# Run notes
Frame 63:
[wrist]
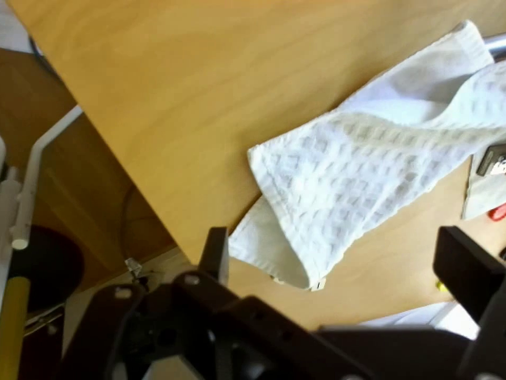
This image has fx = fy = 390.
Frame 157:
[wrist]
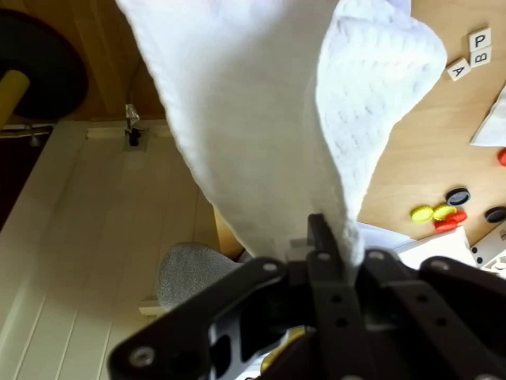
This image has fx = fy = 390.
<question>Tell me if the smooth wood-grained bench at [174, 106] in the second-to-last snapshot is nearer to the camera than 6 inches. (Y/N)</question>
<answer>N</answer>
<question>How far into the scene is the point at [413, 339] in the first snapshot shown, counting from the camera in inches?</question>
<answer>The camera sees the point at [413, 339] in the first snapshot shown at a depth of 3.6 inches.</answer>
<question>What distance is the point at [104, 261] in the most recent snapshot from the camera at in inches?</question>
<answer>Measured from the camera, the point at [104, 261] in the most recent snapshot is 38.1 inches away.</answer>
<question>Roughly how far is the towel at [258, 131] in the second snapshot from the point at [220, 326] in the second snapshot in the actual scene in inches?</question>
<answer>The distance of the towel at [258, 131] in the second snapshot from the point at [220, 326] in the second snapshot is about 5.0 inches.</answer>
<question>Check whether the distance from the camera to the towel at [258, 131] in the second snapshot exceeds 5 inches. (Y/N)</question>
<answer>Y</answer>
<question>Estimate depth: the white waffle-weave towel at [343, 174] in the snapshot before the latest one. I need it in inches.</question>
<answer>From the lens, the white waffle-weave towel at [343, 174] in the snapshot before the latest one is about 14.8 inches away.</answer>
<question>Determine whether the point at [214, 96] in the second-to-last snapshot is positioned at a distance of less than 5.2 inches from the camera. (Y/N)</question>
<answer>N</answer>
